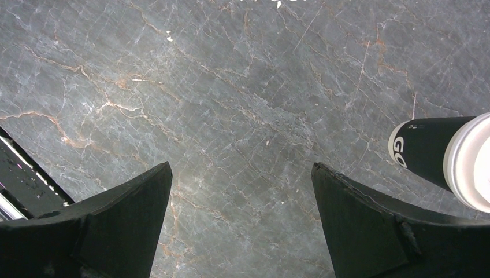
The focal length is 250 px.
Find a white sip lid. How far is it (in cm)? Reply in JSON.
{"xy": [467, 156], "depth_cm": 20.4}
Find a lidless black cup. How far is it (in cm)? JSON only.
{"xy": [438, 146], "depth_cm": 23.3}
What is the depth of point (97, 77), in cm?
27.8
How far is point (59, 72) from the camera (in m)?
0.274
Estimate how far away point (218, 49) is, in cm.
28.4
